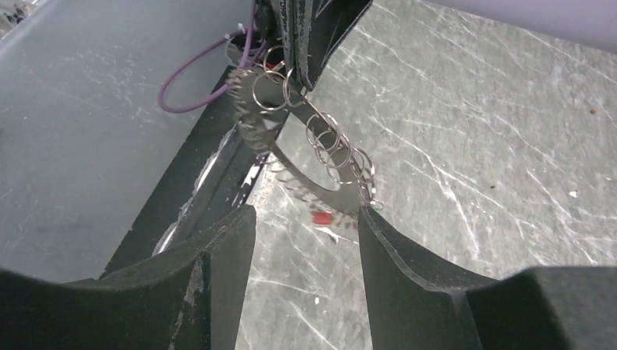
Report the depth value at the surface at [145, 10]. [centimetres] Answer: 61.3 cm
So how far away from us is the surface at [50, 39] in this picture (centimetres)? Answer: 57.9 cm
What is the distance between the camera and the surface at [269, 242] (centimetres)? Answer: 43.7 cm
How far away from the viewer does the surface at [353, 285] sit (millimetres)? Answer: 415 mm
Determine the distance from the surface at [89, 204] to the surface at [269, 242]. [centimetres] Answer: 24.4 cm
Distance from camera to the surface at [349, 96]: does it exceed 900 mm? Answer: No
